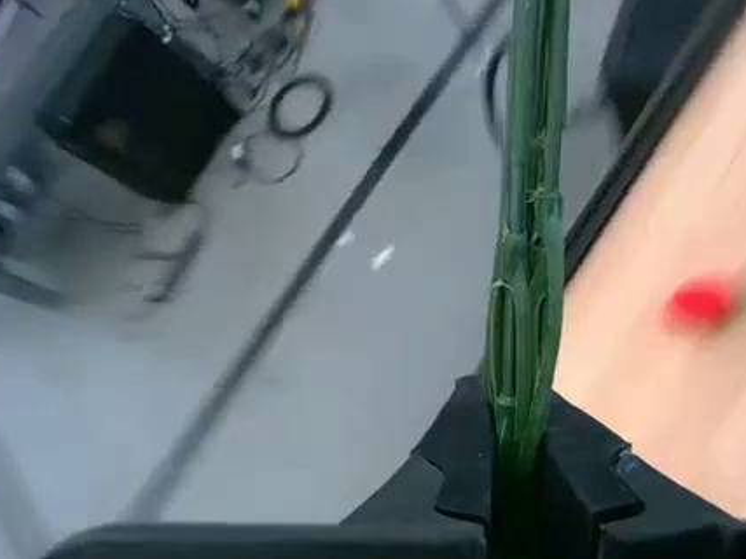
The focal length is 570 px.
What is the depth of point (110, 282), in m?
2.315
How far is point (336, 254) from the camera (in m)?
1.826
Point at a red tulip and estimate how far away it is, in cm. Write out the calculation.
Position in the image: (704, 303)
Edge pixels: (668, 303), (739, 303)
Span in the image = 739 - 668 = 71 px
Real span: about 5.1 cm
Distance = focal length * real span / span in the image = 570 * 5.1 / 71 = 40.9 cm
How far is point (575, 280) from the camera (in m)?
0.486
